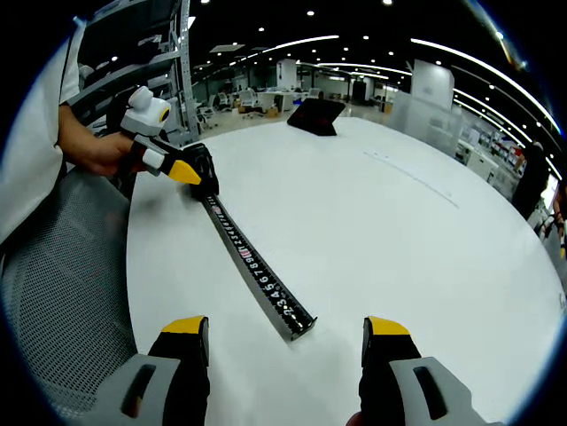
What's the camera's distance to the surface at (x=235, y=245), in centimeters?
20.4 cm
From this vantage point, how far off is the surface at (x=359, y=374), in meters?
0.110 m
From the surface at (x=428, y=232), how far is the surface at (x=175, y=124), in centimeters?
141.7 cm
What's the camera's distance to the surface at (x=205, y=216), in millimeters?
251 mm
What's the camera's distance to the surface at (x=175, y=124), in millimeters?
989 mm
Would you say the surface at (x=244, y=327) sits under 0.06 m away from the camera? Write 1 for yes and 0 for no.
0
